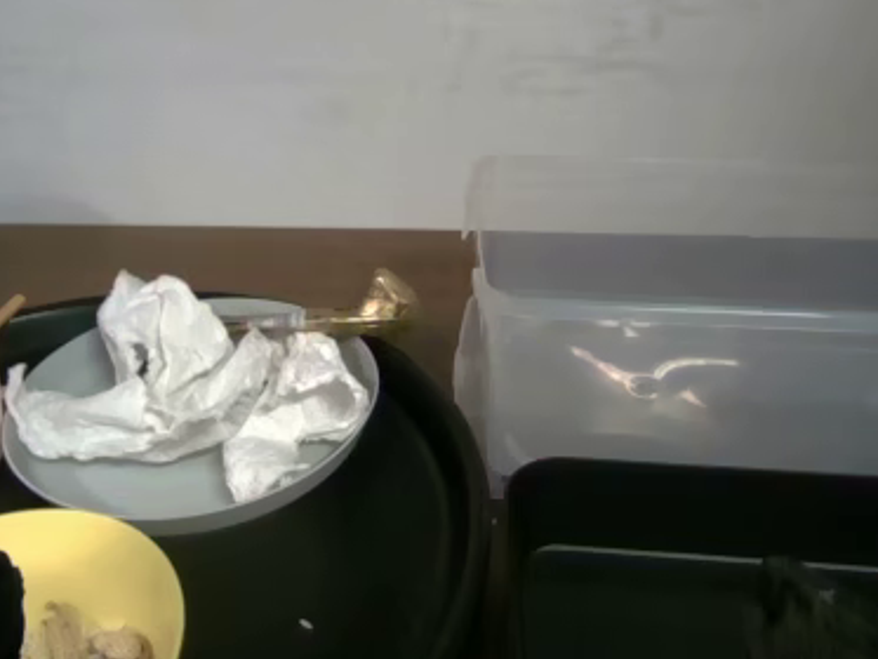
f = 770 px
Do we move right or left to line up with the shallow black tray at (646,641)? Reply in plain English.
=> Right, judging by the image.
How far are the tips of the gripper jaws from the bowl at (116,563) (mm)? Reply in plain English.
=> The bowl at (116,563) is 196 millimeters away.
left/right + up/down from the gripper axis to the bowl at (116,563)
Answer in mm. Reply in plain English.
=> The gripper should go 91 millimeters to the left and 115 millimeters down.
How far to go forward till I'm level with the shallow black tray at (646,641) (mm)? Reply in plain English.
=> Still 133 millimeters.
